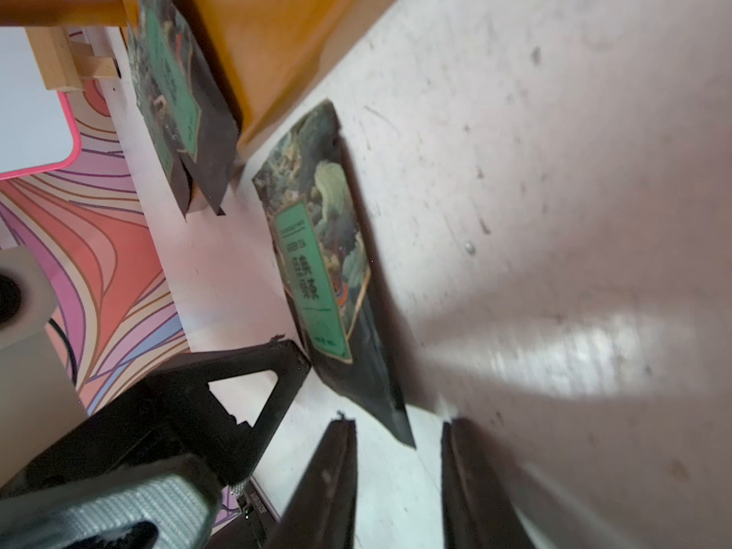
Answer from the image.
Q1. Which horizontal and vertical shift centers the end effector on the green label at (306, 273)?
A1. 3.4 centimetres left, then 1.8 centimetres up.

Q2. gripper pushed 7.3 centimetres where it points... still short of the green label at (306, 273)?
A2. No.

